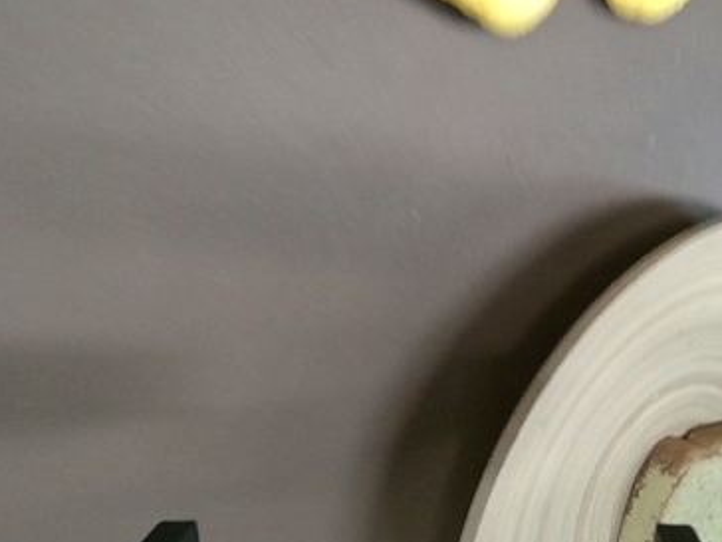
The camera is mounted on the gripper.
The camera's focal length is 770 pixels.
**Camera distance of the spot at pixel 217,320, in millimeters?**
245 mm from the camera.

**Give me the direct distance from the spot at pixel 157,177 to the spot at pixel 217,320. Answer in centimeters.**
The distance is about 4.7 cm.

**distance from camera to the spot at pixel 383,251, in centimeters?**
It's roughly 26.6 cm from the lens.

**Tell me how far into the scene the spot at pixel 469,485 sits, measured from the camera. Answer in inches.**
Depth: 12.2 in.

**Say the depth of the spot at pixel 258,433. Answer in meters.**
That's 0.260 m.

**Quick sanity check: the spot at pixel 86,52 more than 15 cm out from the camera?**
Yep

